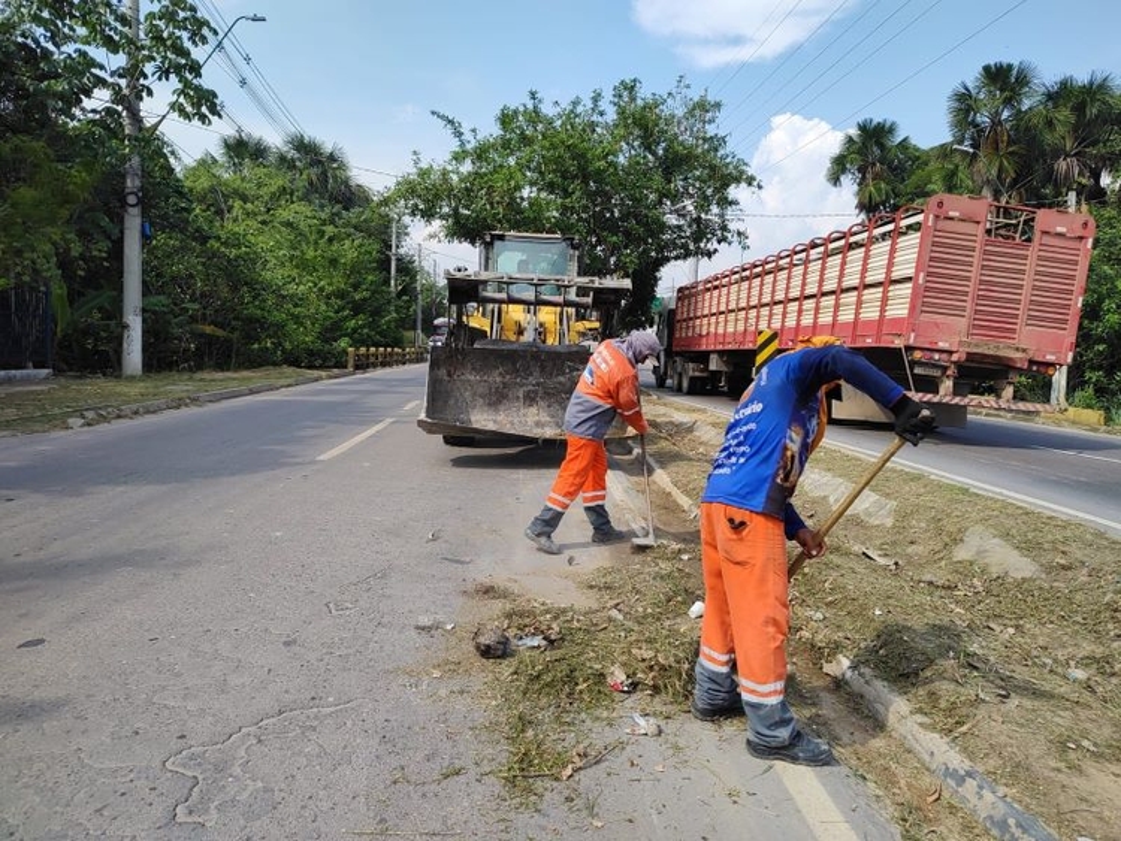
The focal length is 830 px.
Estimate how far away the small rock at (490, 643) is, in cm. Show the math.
Edges: (473, 643), (511, 643)
Physical size ≈ 18.5 cm
Size in the image = 511 - 473 = 38 px
Distance from the camera = focal length × physical size / size in the image = 830 × 18.5 / 38 = 404.1 cm
